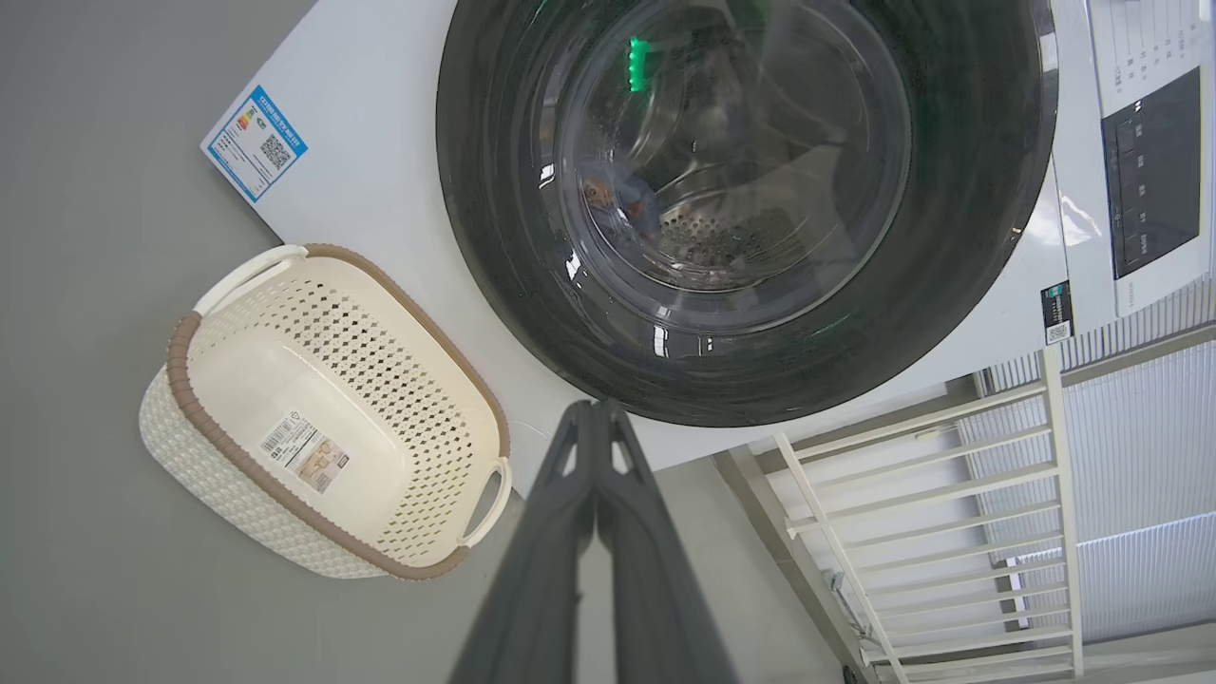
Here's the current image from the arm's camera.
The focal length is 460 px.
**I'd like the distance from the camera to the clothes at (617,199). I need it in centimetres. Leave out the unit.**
45.0

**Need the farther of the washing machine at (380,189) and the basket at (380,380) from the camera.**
basket

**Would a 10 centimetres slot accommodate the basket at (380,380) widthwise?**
No.

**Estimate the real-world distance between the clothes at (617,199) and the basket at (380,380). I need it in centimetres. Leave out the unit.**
32.9

